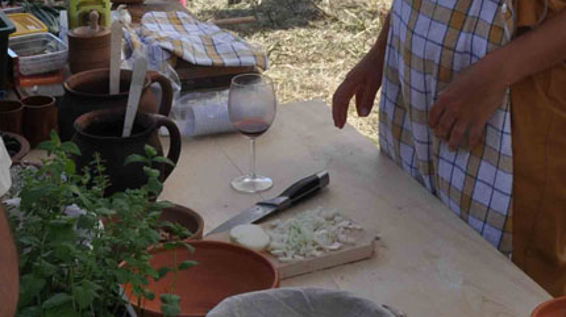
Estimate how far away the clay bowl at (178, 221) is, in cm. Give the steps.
Edges: (158, 212), (204, 230)
Real size ≈ 8.2 cm
Size in pixels = √((204 − 158)² + (230 − 212)²) = 49 px
Focal length ≈ 1170 px
Depth = focal length × real size / size in pixels = 1170 × 8.2 / 49 = 195.8 cm
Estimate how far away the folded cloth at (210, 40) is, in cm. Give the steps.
Edges: (143, 13), (263, 70)
Real size ≈ 32.2 cm
Size in pixels = √((263 − 143)² + (70 − 13)²) = 133 px
Depth = focal length × real size / size in pixels = 1170 × 32.2 / 133 = 283.3 cm
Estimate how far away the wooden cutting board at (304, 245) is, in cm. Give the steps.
Edges: (210, 232), (378, 245)
Real size ≈ 27.2 cm
Size in pixels = √((378 − 210)² + (245 − 232)²) = 169 px
Depth = focal length × real size / size in pixels = 1170 × 27.2 / 169 = 188.3 cm
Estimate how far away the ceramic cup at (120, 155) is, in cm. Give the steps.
Edges: (72, 142), (182, 142)
Real size ≈ 18.7 cm
Size in pixels = 182 − 72 = 110 px
Depth = focal length × real size / size in pixels = 1170 × 18.7 / 110 = 198.9 cm
